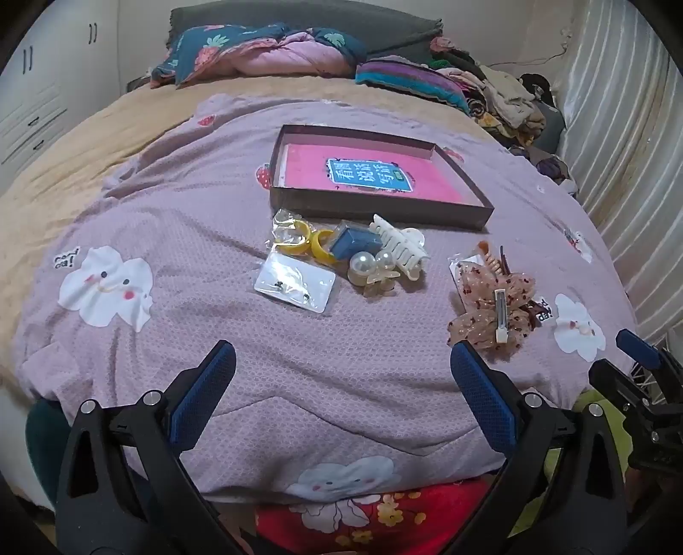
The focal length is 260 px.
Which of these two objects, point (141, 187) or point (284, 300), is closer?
point (284, 300)

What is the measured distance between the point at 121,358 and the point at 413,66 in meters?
1.494

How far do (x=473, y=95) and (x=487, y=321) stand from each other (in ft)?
5.908

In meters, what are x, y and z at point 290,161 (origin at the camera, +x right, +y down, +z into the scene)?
(-0.079, -0.174, 0.384)

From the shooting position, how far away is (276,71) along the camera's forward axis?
978 mm

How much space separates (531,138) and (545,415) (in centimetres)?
216.2

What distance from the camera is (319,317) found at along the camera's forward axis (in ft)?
0.708

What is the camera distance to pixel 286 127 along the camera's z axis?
0.410 metres

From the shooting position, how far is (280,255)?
0.237 m

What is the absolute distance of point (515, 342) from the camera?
199 mm

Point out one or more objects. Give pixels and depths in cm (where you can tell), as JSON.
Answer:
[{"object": "shallow brown box", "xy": [376, 209]}, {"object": "dotted bow clip", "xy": [491, 312], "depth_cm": 20.3}, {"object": "carded earring packet", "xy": [295, 282], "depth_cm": 22.6}, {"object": "blue block", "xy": [354, 241], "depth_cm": 23.1}]

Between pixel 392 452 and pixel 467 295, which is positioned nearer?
pixel 392 452

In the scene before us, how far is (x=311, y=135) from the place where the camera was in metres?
0.428

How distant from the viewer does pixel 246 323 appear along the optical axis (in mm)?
201

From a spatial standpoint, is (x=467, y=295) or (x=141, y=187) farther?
(x=141, y=187)

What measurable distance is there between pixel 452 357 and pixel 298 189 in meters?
0.226

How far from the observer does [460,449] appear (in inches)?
7.32

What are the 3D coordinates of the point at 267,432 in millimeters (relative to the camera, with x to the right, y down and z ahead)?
(-52, 114, 156)
